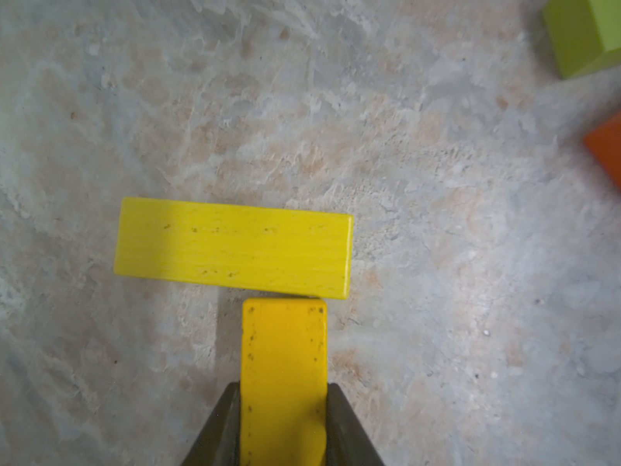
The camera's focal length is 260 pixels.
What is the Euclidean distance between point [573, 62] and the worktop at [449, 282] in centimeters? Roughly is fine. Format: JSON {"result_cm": 9}
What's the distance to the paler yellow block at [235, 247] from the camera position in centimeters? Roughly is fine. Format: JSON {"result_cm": 9}
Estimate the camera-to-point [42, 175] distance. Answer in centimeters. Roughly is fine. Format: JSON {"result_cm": 10}
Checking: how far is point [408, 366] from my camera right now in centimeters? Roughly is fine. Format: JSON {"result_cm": 10}
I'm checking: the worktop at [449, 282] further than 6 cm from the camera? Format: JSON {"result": true}
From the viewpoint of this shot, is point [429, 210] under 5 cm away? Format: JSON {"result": false}
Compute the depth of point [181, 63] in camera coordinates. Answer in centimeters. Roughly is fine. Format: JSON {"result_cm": 11}
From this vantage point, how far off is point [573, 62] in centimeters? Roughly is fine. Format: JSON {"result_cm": 11}
